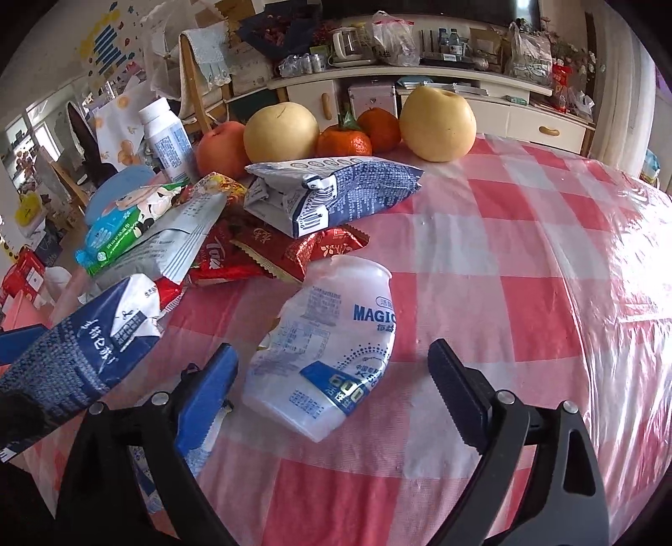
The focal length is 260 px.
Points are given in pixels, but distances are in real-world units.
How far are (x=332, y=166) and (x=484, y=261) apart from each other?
11.1cm

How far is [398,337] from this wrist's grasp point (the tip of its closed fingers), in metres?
0.03

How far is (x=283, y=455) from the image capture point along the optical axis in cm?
9.7

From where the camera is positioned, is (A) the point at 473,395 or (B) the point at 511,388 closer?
(A) the point at 473,395

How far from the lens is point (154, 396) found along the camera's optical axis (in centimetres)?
6.7

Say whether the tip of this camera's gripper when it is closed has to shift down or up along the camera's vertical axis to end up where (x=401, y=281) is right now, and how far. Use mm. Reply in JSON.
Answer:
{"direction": "up", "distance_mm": 32}

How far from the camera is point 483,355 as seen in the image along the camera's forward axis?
11.0 cm

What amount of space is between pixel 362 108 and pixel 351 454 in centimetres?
126.8

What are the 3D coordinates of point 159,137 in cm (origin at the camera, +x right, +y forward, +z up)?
(-19.9, 21.7, 15.7)

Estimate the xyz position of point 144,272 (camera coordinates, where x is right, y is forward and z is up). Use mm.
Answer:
(-101, 112, 1)

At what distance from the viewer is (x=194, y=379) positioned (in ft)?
0.26

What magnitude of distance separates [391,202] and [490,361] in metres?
0.12

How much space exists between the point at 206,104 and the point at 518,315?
4.893ft

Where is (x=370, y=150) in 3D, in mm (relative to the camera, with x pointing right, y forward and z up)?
(36, 225, 118)

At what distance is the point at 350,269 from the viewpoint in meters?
0.13

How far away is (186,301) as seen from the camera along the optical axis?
17.0cm

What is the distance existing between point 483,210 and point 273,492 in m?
0.23

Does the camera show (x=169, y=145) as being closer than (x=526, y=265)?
No

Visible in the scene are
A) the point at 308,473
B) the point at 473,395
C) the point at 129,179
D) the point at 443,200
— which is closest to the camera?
the point at 473,395

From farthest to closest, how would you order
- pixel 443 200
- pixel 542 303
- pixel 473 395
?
1. pixel 443 200
2. pixel 542 303
3. pixel 473 395

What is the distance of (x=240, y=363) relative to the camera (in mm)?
132

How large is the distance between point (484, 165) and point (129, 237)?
0.33 meters

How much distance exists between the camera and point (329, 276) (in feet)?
0.43

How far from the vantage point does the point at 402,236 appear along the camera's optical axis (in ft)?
0.56

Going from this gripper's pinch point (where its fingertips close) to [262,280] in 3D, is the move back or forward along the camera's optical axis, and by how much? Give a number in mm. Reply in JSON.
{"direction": "forward", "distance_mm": 40}

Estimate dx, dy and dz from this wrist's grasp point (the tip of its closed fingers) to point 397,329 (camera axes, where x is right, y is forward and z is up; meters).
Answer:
(0.033, 0.001, 0.007)

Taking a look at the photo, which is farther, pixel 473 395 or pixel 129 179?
pixel 129 179
